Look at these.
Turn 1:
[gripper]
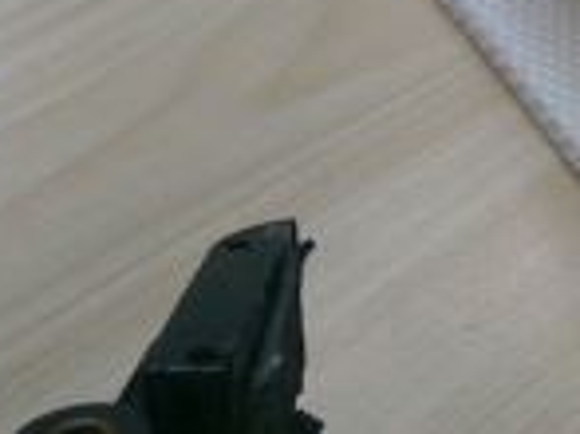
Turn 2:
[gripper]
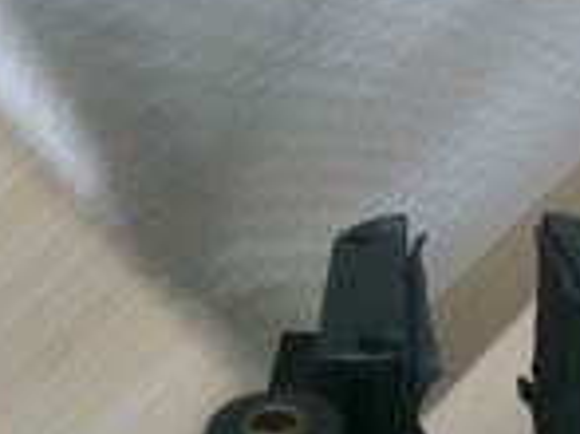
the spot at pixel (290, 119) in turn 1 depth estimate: 19.1 cm
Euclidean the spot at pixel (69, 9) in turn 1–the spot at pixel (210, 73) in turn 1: 3.9 cm
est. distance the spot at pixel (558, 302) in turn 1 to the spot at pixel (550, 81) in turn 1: 5.6 cm
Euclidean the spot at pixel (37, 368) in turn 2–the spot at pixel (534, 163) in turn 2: 10.7 cm
